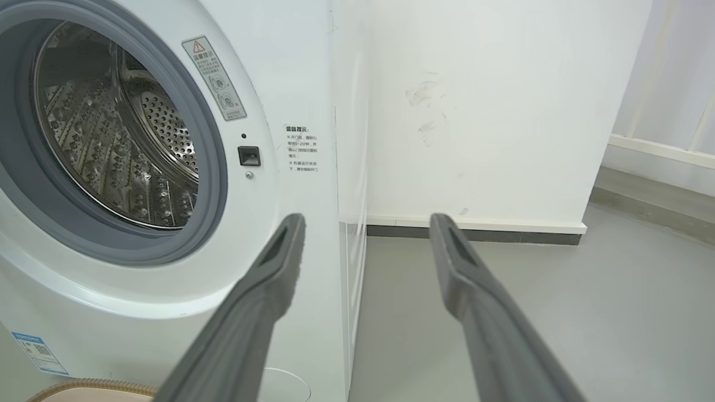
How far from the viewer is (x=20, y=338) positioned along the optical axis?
0.54 meters

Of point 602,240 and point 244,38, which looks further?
point 602,240

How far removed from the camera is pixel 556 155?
904 millimetres

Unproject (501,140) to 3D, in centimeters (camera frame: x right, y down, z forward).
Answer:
(41.2, -17.4, 90.1)

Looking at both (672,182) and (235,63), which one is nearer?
(235,63)

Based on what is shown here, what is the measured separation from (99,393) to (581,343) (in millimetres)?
912

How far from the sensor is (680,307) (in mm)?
754

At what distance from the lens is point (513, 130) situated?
0.89m

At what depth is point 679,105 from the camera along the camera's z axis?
44.77 inches

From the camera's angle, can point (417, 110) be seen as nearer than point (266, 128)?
No

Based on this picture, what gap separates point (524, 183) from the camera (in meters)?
0.95

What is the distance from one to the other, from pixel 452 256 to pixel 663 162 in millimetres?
1715

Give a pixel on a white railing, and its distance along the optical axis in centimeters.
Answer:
(688, 157), 114.6 centimeters

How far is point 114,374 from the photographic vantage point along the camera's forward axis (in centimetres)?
55.7

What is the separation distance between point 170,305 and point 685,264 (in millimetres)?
1339

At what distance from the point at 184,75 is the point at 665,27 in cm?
159.3

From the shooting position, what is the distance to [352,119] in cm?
45.0

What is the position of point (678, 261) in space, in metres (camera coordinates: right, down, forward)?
(0.983, 0.185, 0.916)
